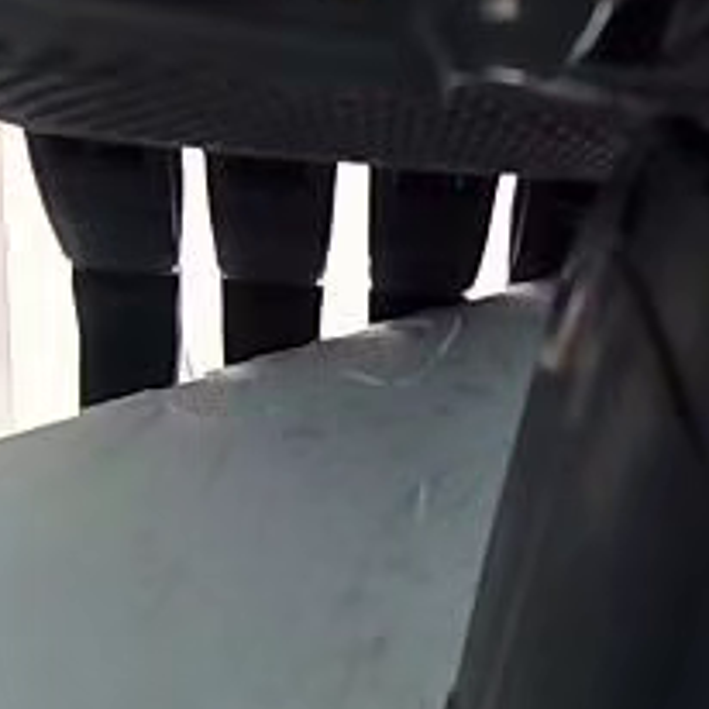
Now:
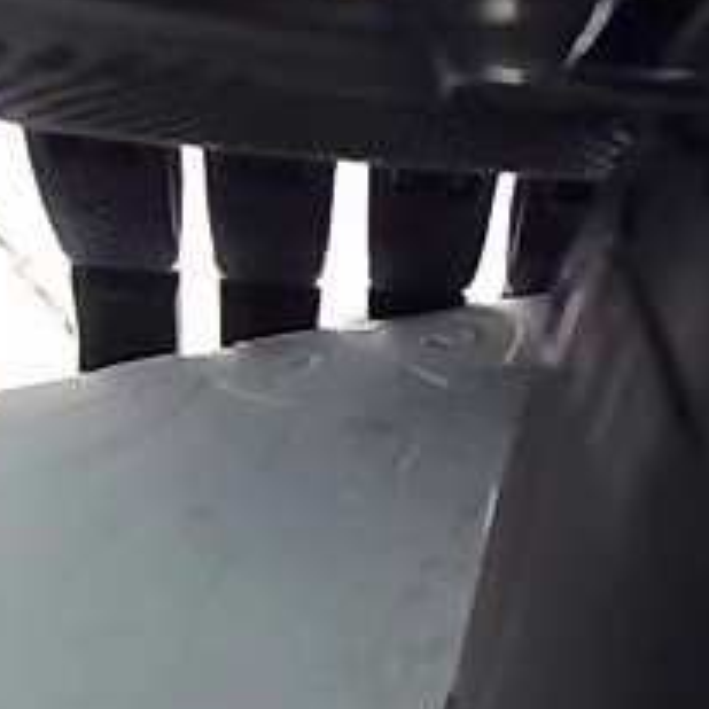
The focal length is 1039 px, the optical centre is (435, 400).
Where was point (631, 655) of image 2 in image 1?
on the gripper
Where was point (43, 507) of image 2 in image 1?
out of view
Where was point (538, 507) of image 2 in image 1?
on the gripper
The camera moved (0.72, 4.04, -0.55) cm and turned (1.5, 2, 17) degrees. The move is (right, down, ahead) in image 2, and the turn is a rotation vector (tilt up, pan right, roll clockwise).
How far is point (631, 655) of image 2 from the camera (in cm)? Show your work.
Same point in image 1: it moves with the camera, so can't triangulate
Depth ~ 5.5 cm
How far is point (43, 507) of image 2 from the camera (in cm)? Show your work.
Same point in image 1: out of view, so can't triangulate
Depth ~ 10.4 cm
